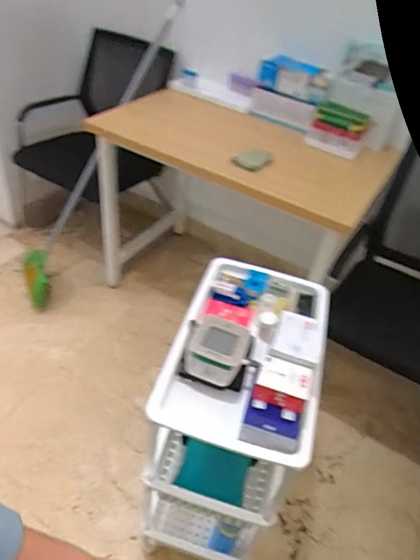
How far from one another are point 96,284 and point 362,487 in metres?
1.259

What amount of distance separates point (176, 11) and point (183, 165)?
47.5 cm

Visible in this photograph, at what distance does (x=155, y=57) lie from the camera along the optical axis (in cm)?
145.5

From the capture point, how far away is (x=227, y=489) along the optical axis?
0.961 m

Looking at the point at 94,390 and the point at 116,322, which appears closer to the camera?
the point at 94,390

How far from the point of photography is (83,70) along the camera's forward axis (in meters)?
1.772

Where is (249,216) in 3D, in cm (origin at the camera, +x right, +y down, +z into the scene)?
(18.1, -29.2, 201.4)

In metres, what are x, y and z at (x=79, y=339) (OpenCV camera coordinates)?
(-0.476, 0.217, 1.598)

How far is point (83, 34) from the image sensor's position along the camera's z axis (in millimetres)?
1541

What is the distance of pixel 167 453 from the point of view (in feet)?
3.330

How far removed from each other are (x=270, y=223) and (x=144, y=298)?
0.691 m

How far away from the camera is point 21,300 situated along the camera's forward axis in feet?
5.531

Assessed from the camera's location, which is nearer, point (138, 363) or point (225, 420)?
point (225, 420)

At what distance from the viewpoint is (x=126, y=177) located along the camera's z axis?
1627mm

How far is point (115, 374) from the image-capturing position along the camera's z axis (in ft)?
4.829

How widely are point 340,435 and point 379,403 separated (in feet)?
0.669

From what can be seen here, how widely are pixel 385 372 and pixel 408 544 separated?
57.9 cm

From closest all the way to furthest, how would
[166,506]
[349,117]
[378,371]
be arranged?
[166,506] → [349,117] → [378,371]

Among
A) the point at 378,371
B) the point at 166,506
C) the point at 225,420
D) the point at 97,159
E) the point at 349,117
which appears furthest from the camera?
the point at 378,371

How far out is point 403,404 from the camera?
1516 mm

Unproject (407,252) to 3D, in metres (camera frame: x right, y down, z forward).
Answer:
(0.695, -0.098, 1.545)

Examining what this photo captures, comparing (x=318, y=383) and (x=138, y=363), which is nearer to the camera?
(x=318, y=383)

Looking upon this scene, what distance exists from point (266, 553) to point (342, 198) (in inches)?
45.22
